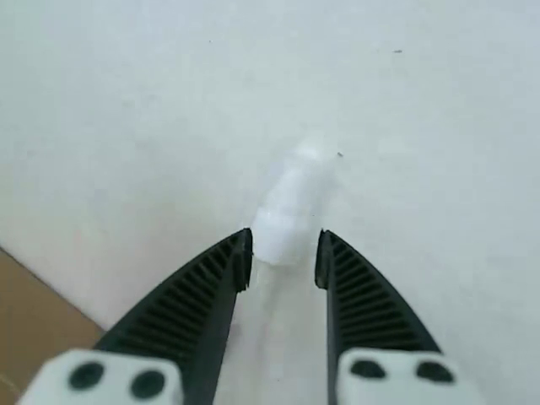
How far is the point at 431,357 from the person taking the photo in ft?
0.261

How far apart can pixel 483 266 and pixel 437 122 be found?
6.3cm

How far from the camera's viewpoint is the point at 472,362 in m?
0.165

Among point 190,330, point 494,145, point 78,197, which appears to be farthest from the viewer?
point 78,197

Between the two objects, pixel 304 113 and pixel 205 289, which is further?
pixel 304 113

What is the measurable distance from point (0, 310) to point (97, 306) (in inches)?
1.78

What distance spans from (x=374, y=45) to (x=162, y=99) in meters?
0.097

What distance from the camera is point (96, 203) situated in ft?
0.644

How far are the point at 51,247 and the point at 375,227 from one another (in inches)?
6.76

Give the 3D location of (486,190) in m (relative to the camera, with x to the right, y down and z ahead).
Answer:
(0.085, -0.005, 0.155)

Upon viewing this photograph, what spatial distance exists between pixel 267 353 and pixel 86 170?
12.9 cm

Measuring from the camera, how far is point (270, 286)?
0.181 m

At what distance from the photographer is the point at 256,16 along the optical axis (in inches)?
6.41

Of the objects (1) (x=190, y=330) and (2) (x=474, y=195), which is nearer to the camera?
(1) (x=190, y=330)

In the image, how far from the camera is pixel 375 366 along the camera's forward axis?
0.078 m

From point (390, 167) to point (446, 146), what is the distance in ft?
0.077

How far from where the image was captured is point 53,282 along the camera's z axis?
21.2cm

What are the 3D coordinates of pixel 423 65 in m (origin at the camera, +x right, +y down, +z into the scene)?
(0.058, -0.055, 0.152)

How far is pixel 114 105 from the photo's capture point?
18.2cm

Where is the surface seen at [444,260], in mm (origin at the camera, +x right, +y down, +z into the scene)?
(71, 25, 163)

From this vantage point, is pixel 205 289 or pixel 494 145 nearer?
pixel 205 289

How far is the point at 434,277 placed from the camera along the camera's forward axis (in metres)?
0.165

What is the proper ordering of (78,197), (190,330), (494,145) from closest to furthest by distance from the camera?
1. (190,330)
2. (494,145)
3. (78,197)
